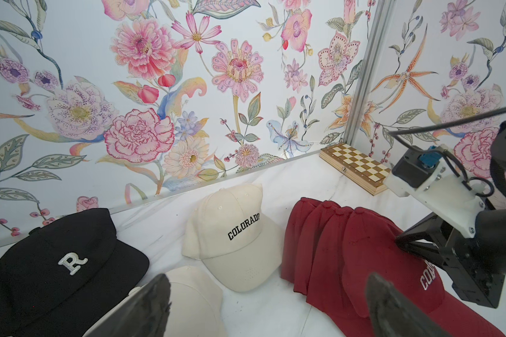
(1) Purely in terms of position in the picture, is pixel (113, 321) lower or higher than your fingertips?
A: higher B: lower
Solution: B
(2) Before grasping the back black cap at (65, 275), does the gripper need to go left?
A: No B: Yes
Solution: B
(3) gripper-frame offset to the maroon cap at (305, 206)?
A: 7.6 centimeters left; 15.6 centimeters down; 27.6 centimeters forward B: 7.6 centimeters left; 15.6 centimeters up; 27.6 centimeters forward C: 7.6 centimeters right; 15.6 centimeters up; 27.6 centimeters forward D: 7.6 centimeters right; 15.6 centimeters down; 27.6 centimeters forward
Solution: D
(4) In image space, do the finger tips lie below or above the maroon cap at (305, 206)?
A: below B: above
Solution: A
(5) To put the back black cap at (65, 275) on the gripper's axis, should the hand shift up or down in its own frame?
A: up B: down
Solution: B
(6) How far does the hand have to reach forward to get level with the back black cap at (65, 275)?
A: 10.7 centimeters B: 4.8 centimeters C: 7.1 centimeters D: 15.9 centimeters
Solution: D
